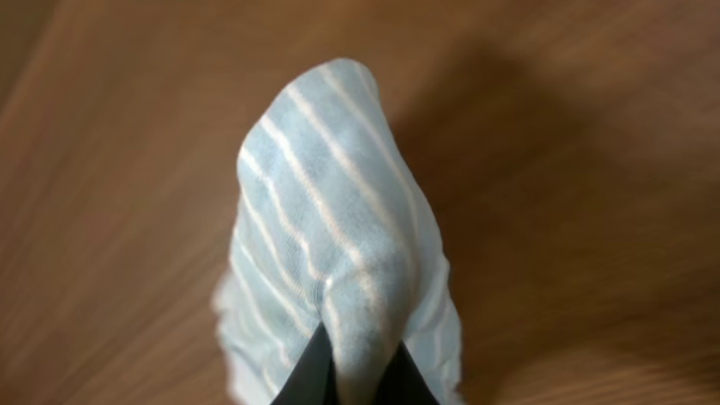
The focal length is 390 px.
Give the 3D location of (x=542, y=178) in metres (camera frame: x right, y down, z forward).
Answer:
(0.061, -0.008, 0.129)

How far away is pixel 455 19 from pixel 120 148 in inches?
8.73

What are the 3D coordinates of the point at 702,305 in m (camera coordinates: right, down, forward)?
(0.099, 0.030, 0.111)

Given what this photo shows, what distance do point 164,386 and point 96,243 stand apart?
0.112 metres

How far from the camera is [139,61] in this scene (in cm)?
23.2

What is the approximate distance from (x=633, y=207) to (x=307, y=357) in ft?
0.351

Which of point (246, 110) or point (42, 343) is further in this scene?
point (42, 343)

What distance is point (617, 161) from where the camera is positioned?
11.8 cm

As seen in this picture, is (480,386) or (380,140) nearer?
(380,140)

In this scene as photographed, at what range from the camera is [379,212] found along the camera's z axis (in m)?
0.101

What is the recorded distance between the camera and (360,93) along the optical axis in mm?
110

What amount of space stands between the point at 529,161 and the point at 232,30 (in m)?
0.153

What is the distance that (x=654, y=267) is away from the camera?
116 millimetres

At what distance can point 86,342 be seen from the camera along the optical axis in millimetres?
296

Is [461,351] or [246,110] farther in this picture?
[246,110]

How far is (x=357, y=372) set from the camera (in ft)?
0.233

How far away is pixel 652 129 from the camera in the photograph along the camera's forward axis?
11.3 cm

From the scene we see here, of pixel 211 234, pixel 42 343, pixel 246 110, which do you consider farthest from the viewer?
pixel 42 343

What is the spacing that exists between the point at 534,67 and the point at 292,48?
103 millimetres

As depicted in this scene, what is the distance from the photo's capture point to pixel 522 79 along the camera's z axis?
0.129 meters

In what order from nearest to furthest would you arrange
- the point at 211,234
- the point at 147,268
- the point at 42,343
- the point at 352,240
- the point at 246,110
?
the point at 352,240, the point at 246,110, the point at 211,234, the point at 147,268, the point at 42,343

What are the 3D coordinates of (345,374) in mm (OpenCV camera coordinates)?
(-3, 31, 71)

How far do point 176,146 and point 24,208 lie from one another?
215mm
